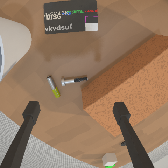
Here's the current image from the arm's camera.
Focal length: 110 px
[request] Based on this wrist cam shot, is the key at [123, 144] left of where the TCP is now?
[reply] No.
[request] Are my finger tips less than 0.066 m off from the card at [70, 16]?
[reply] No.
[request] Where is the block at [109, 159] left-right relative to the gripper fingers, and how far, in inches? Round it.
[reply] 4 in right.
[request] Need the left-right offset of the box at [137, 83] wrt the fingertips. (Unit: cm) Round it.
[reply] 9 cm right.
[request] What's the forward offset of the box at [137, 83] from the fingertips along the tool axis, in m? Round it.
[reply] 0.05 m.
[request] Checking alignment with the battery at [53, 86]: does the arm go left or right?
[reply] Left.
